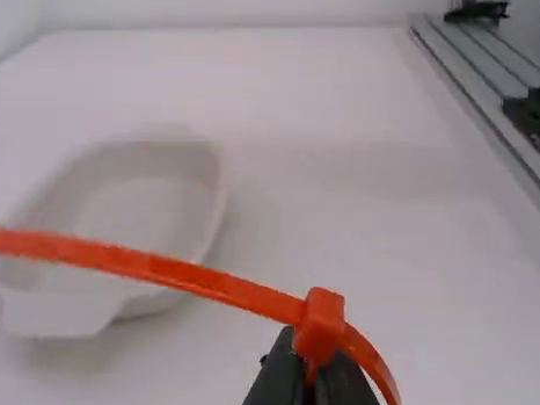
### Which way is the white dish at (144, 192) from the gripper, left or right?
Going by the photo, left.

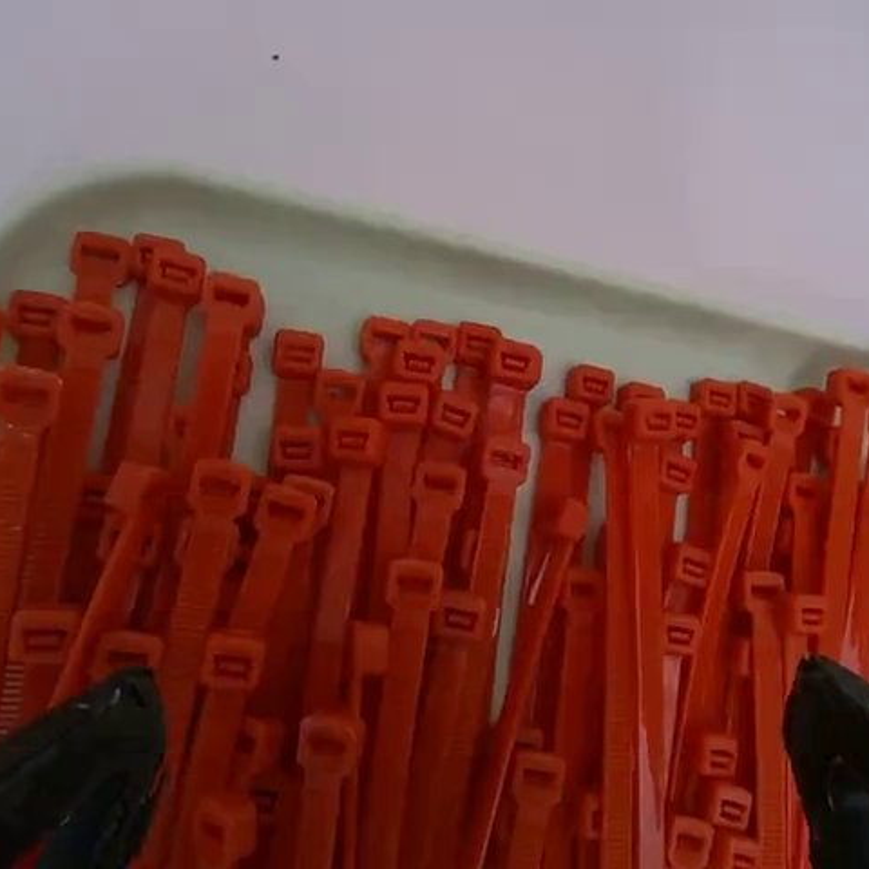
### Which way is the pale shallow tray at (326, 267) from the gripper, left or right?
Going by the photo, left.

